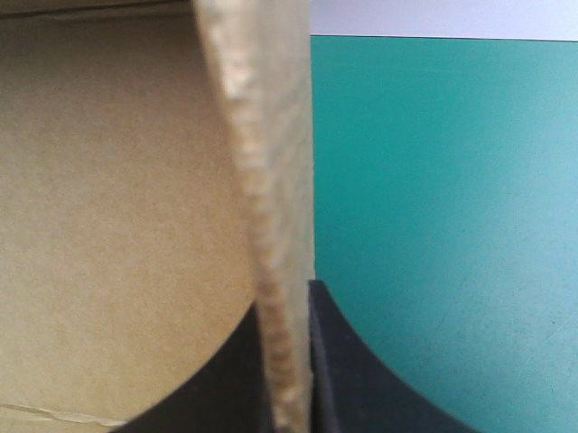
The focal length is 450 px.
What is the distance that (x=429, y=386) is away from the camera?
40.2cm

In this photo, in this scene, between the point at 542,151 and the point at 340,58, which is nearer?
the point at 542,151

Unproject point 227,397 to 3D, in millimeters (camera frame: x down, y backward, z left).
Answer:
(30, -68, 9)

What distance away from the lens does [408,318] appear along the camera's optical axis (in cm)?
43.7

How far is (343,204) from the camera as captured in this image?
0.530 metres

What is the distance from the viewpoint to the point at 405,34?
60.2 centimetres

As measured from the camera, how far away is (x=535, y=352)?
1.237 feet

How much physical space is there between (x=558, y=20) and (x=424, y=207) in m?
0.263

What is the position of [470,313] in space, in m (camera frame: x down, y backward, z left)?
(0.109, -0.413, -0.168)

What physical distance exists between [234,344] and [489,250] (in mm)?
400

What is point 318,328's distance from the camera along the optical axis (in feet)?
0.302

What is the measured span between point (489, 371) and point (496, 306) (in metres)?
0.057

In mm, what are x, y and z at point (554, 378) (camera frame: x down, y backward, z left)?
(148, -362, -215)

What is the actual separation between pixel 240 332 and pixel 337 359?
21 millimetres

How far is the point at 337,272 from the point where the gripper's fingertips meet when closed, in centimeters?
37.9

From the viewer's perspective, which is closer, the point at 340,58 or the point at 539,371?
the point at 539,371

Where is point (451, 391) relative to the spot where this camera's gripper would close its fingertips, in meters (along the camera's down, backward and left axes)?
(0.139, -0.270, -0.141)

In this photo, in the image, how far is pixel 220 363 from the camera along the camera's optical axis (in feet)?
0.259

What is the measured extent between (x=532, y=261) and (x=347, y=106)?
0.969ft

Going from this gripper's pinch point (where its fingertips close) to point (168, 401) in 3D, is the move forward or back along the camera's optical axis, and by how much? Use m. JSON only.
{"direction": "back", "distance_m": 0.057}

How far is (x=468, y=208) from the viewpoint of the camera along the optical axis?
458 mm

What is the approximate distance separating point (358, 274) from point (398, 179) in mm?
119

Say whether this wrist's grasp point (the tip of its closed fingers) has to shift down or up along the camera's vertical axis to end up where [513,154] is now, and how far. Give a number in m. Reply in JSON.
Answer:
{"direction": "up", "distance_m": 0.074}

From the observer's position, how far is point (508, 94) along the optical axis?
1.622 feet

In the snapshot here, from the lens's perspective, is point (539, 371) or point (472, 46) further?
point (472, 46)
